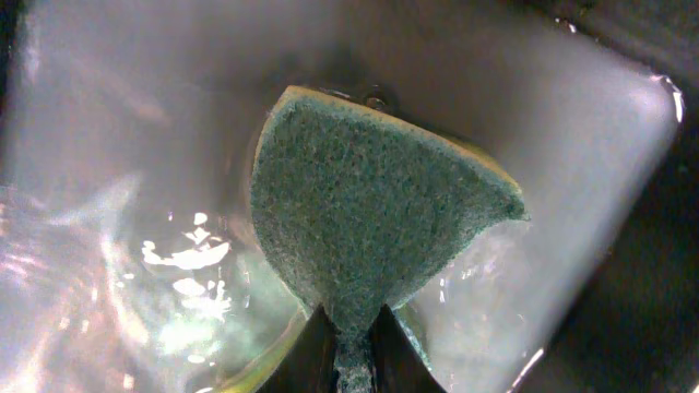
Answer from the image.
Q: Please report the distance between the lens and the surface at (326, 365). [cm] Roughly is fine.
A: approximately 7 cm
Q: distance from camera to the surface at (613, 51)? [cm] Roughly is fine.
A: approximately 10 cm
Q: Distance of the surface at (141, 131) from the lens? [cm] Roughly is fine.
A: approximately 9 cm
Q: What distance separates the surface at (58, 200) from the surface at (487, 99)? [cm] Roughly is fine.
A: approximately 12 cm
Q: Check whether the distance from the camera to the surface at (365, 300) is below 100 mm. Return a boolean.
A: true
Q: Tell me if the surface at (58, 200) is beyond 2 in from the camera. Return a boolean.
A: true
